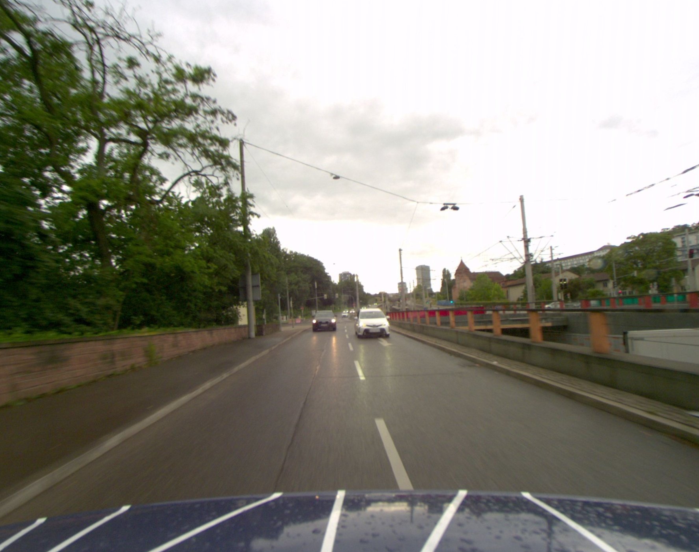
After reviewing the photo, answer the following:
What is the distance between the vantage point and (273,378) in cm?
892

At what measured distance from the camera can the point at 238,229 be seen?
67.4 ft

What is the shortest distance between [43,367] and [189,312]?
940 cm

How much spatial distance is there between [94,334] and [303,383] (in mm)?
6210

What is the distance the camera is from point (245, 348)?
15.6 metres

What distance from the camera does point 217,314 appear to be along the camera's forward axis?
20.0 metres

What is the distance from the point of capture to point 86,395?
285 inches

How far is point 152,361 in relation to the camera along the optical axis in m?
10.3

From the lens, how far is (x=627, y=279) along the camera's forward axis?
79742mm

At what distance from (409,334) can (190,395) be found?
1657cm

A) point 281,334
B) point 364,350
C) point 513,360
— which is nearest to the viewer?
point 513,360

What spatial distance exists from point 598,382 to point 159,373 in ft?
34.0

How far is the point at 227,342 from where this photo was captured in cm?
1761

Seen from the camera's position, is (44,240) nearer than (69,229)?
Yes

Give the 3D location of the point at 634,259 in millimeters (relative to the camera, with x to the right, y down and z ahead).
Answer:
(61218, -3215, 79295)

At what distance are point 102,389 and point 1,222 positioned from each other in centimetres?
391

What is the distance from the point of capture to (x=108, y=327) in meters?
10.0

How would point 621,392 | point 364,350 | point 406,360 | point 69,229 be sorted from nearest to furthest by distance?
point 621,392
point 69,229
point 406,360
point 364,350

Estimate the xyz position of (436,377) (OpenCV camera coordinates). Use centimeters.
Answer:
(254, 302, 1038)

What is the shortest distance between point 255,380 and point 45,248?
18.7ft

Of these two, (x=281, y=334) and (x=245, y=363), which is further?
(x=281, y=334)

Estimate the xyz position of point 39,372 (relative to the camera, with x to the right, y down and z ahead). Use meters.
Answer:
(-5.82, 1.82, 6.48)

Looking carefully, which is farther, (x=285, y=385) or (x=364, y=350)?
(x=364, y=350)
